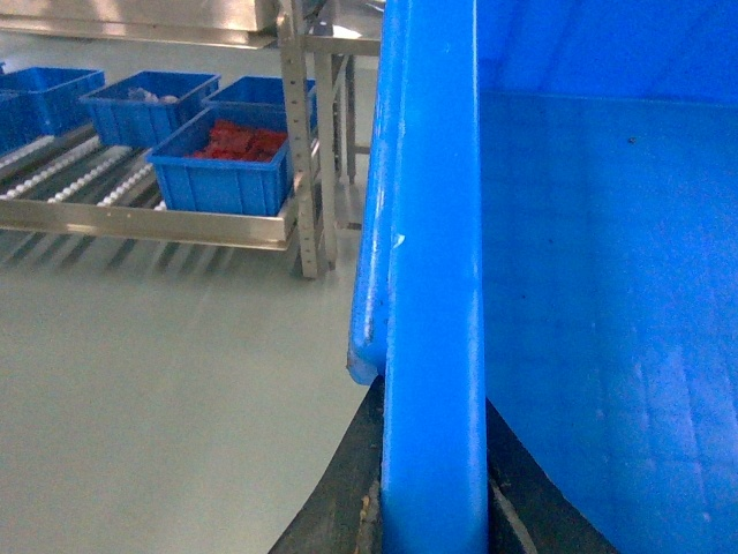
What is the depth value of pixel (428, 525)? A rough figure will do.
0.06 meters
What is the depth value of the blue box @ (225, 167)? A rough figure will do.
1.19 meters
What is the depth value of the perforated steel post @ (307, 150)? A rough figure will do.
1.25 meters
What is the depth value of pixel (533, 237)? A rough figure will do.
0.26 meters
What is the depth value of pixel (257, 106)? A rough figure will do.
1.53 meters
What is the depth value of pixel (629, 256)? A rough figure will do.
0.25 meters
